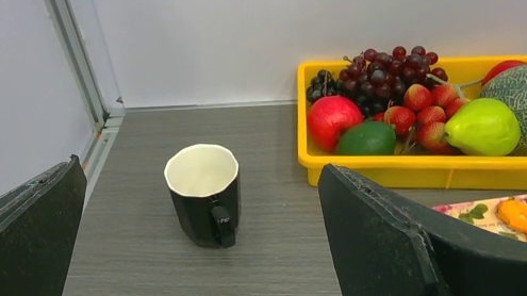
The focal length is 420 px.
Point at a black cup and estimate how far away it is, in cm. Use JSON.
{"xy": [202, 175], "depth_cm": 50.7}
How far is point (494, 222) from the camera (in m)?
0.483
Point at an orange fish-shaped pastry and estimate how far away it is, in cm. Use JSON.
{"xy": [516, 213], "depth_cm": 47.1}
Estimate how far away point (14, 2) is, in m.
0.572
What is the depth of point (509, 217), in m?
0.469
